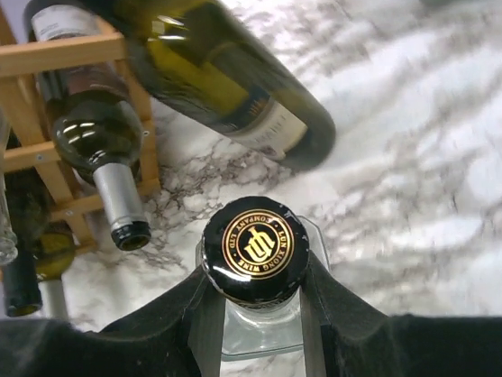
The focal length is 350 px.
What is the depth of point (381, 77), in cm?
35.0
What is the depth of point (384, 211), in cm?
32.8
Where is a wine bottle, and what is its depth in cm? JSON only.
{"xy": [194, 56], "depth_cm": 20.4}
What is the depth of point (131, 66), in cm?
21.4
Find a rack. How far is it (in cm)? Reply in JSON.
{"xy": [16, 61], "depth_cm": 26.7}
